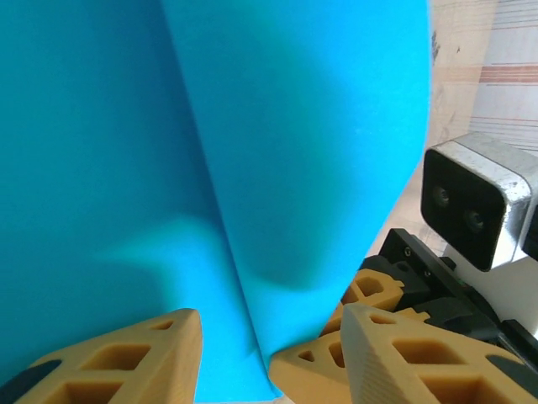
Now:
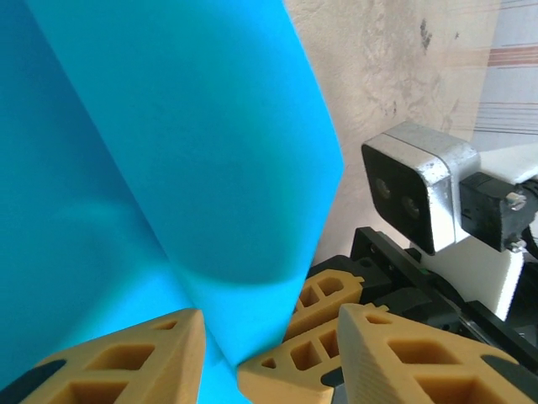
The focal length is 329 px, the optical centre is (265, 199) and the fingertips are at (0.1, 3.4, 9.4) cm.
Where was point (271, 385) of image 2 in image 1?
[309, 377]
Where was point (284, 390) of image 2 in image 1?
[323, 384]
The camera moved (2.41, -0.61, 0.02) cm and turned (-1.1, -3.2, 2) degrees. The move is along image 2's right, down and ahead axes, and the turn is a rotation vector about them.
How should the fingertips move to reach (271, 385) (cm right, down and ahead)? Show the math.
Same point in image 1: (309, 377)
Lens distortion: small
Corrected for the turn = (309, 377) rotated by (1.1, 3.2, -2) degrees = (333, 369)
Shift in x = 333 − 271 = 62 px
Pixels from centre = 333 − 265 = 68 px
Depth = (focal length × move right − pixels from centre × move ahead) ÷ shift = (329 × 2.41 − 68 × 0.02) ÷ 62 = (792.89 − 1.36) ÷ 62 = 791.53 ÷ 62 = 12.8 cm
Right of the camera = (x − centre x) × depth ÷ focal length = (271 − 265) × 12.8 ÷ 329 = 0.2 cm
Down from the camera = (y − centre y) × depth ÷ focal length = (385 − 199) × 12.8 ÷ 329 = 7.2 cm
From the fingertips = (right, down, depth) − fingertips = (0.2, 7.2, 12.8) − (0.1, 3.4, 9.4) = (0.1, 3.8, 3.4) cm
Would closing now pinch that exact spot? no
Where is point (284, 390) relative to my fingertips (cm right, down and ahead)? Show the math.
Same point in image 1: (323, 384)
Lens distortion: small
Corrected for the turn = (323, 384) rotated by (1.1, 3.2, -2) degrees = (348, 375)
Shift in x = 348 − 284 = 64 px
Pixels from centre = 348 − 265 = 83 px
Depth = (focal length × move right − pixels from centre × move ahead) ÷ shift = (329 × 2.41 − 83 × 0.02) ÷ 64 = (792.89 − 1.66) ÷ 64 = 791.23 ÷ 64 = 12.4 cm
Right of the camera = (x − centre x) × depth ÷ focal length = (284 − 265) × 12.4 ÷ 329 = 0.7 cm
Down from the camera = (y − centre y) × depth ÷ focal length = (390 − 199) × 12.4 ÷ 329 = 7.2 cm
From the fingertips = (right, down, depth) − fingertips = (0.7, 7.2, 12.4) − (0.1, 3.4, 9.4) = (0.6, 3.8, 3.0) cm
Would closing now pinch that exact spot? no
